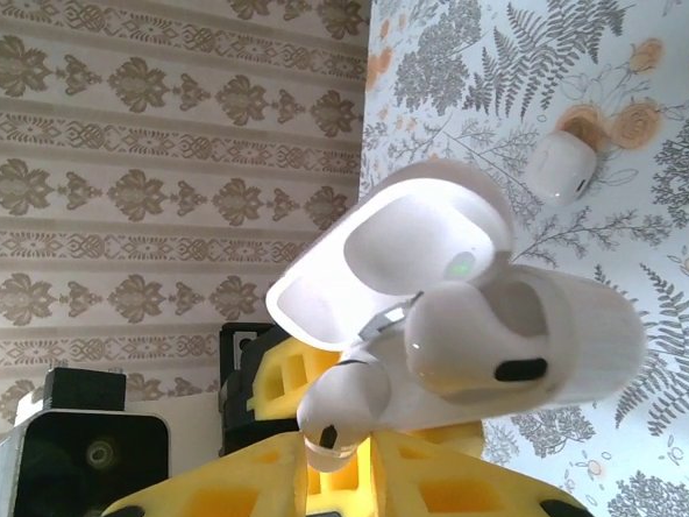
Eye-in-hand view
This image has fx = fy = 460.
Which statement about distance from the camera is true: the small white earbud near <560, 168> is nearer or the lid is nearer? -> The lid is nearer.
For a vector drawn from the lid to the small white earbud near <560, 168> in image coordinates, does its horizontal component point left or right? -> Right.
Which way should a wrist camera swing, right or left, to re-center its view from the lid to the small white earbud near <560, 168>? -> Right.
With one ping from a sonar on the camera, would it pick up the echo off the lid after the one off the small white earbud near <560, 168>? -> No.
